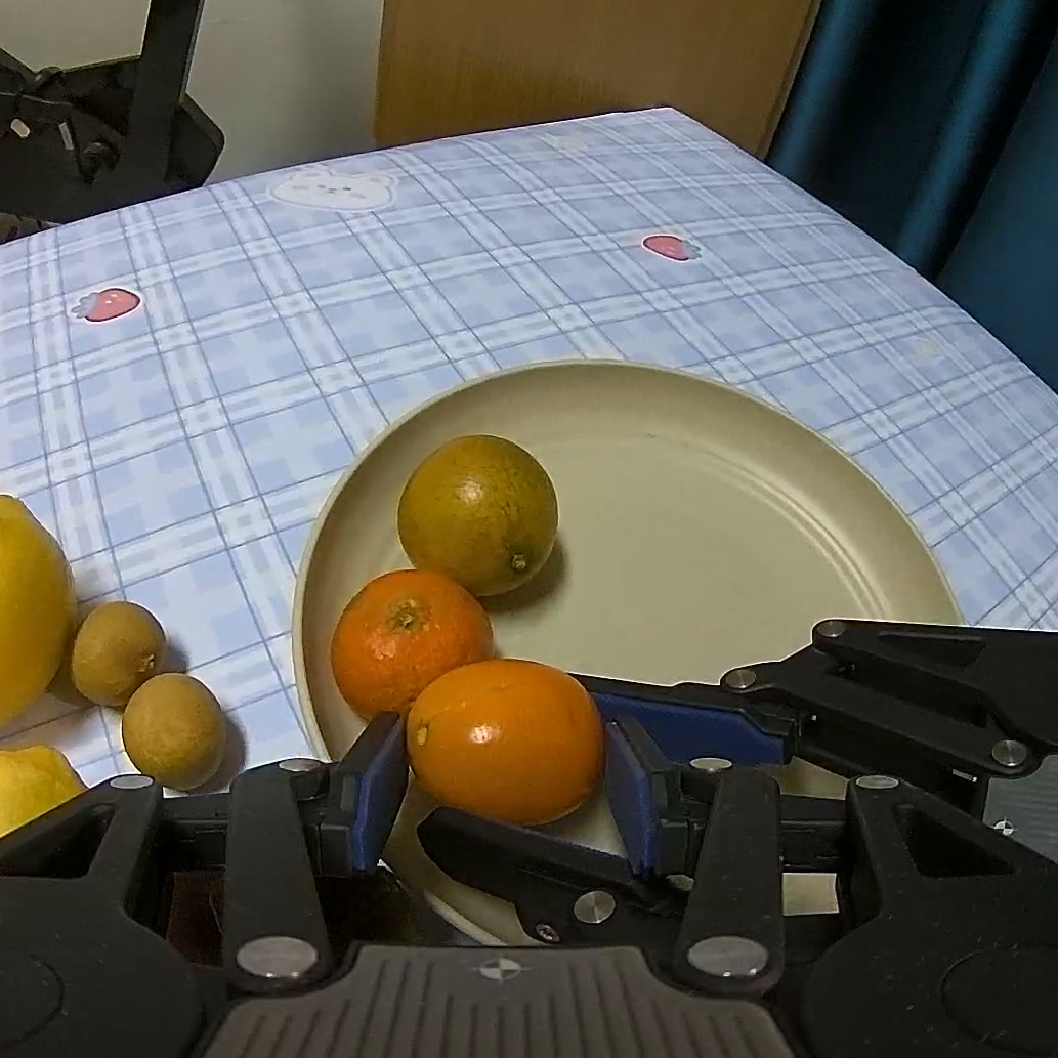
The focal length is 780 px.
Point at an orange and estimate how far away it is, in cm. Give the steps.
Pixel: (410, 628)
Opposite edges: (335, 678), (470, 594)
Span in pixels = sqrt((470 - 335)^2 + (678 - 594)^2) = 159 px
Actual span: about 3.7 cm
Depth = focal length * actual span / span in pixels = 780 * 3.7 / 159 = 18.2 cm
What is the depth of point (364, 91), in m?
1.018
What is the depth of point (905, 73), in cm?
44.1
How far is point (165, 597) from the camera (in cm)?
20.8
